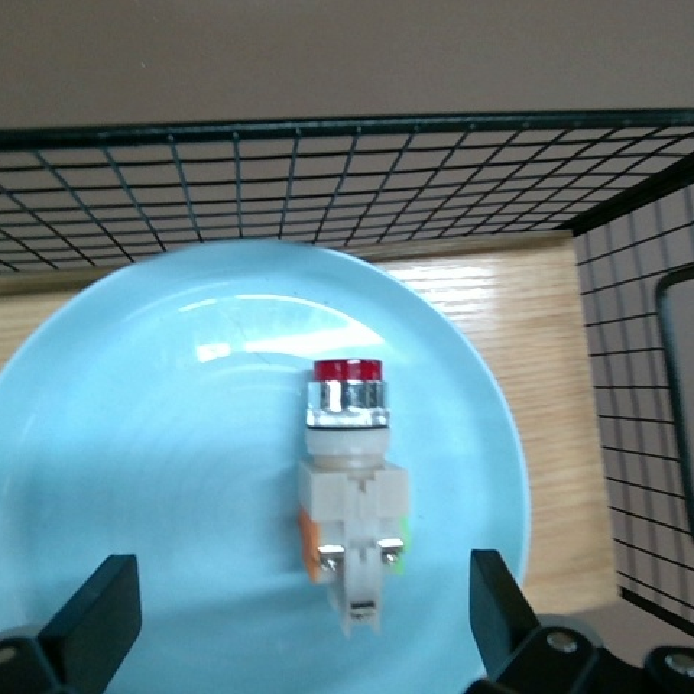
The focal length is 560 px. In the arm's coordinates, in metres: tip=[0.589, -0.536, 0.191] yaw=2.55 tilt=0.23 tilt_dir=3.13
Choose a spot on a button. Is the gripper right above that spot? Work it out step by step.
Button: at (349, 490)
Going straight down, the gripper lands at: (291, 521)
Error right in the image ~ 0.017 m
Error up in the image ~ 0.016 m
Image right, in the arm's axes = (cos(yaw), sin(yaw)) = (cos(2.55), sin(2.55)) = (-0.830, 0.558)
Image up, in the arm's axes = (-sin(yaw), cos(yaw)) = (-0.558, -0.830)
Move = error right * image right + error up * image up = 0.017 * (-0.830, 0.558) + 0.016 * (-0.558, -0.830) = (-0.023, -0.004) m
Target = tip + move = (0.589, -0.536) + (-0.023, -0.004) = (0.566, -0.540) m
Length of the move = sqrt((-0.023)**2 + (-0.004)**2) = 0.023 m
Lined up (within 0.02 m)? 0.023 >= 0.02, so no
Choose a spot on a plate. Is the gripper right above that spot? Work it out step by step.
Plate: at (136, 461)
Going straight down, the gripper lands at: (291, 521)
Error right in the image ~ -0.058 m
Error up in the image ~ 0.025 m
Image right, in the arm's axes = (cos(yaw), sin(yaw)) = (cos(2.55), sin(2.55)) = (-0.830, 0.558)
Image up, in the arm's axes = (-sin(yaw), cos(yaw)) = (-0.558, -0.830)
Move = error right * image right + error up * image up = -0.058 * (-0.830, 0.558) + 0.025 * (-0.558, -0.830) = (0.034, -0.053) m
Target = tip + move = (0.589, -0.536) + (0.034, -0.053) = (0.623, -0.589) m
Length of the move = sqrt(0.034**2 + (-0.053)**2) = 0.063 m
Lined up (within 0.02 m)? 0.063 >= 0.02, so no
